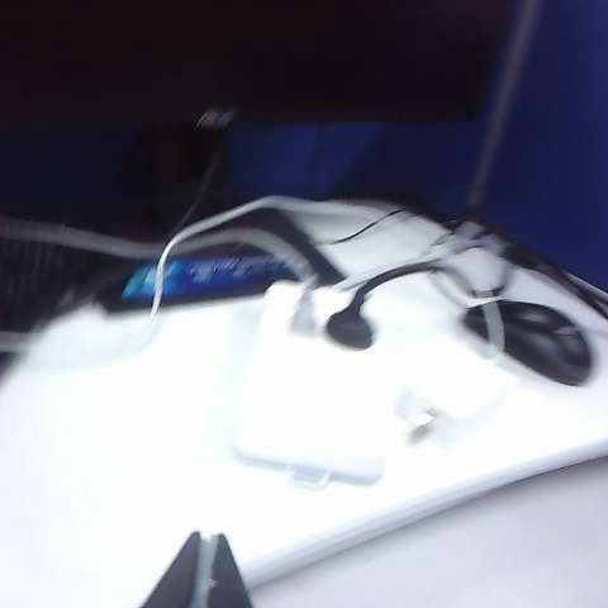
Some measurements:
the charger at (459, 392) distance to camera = 37.6 centimeters
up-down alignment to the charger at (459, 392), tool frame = Down: 15.2 centimeters
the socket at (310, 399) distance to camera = 35.1 centimeters
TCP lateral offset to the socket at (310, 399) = Right: 3.6 centimeters
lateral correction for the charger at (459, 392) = Right
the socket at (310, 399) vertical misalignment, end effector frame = Down: 14.1 centimeters
